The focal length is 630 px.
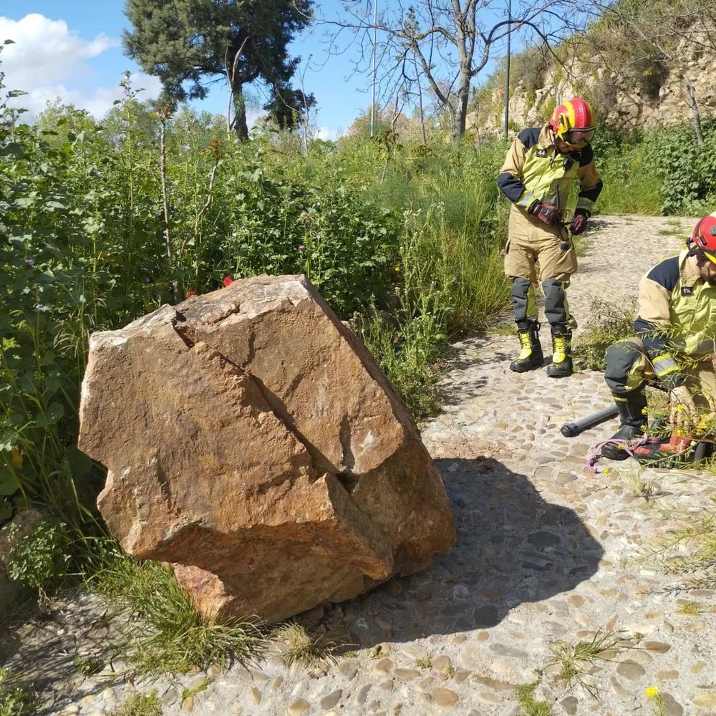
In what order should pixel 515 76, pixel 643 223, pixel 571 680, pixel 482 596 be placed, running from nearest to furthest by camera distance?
pixel 571 680 < pixel 482 596 < pixel 643 223 < pixel 515 76

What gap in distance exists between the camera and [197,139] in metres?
5.64

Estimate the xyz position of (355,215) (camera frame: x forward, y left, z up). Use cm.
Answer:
(550, 2, 123)

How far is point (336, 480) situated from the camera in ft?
7.89

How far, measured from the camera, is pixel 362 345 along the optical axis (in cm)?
287

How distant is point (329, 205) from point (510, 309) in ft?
7.70

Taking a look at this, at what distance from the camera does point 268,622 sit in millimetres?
2686

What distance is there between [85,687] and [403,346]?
10.5 ft

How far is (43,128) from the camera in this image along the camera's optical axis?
4.41 m

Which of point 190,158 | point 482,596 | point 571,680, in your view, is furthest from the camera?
point 190,158

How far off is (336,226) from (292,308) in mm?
2924

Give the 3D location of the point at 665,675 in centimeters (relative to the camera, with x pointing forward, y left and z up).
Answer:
(227, -110, -114)

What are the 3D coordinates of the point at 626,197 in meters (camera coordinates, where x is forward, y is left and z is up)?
(12.16, -5.15, 3.08)

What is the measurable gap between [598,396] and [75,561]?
11.6 feet

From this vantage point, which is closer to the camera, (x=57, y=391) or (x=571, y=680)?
(x=571, y=680)

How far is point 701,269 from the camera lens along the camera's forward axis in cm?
336

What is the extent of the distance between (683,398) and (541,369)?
1686 mm

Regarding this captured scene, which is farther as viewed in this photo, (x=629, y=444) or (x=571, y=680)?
(x=629, y=444)

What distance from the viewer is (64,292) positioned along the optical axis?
335 centimetres

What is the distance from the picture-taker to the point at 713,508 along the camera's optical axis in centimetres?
305

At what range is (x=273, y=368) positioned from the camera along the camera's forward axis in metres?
2.43

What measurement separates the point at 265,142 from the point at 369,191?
2.32 meters

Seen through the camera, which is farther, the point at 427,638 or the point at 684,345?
the point at 684,345
